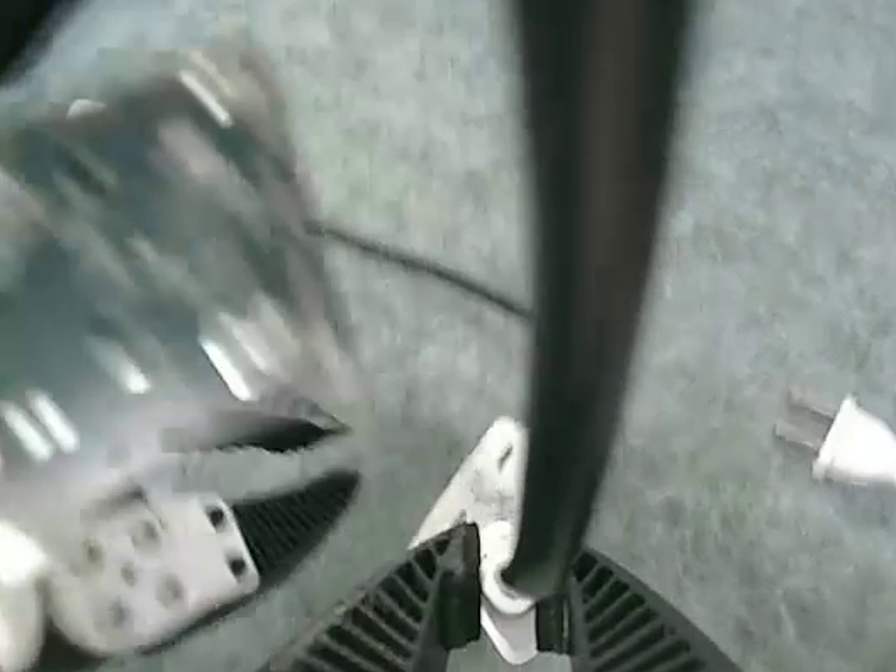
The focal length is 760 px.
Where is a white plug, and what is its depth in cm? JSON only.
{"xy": [859, 452], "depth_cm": 23.4}
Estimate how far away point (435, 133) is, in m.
0.27
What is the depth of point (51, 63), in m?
0.28
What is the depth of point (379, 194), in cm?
26.4
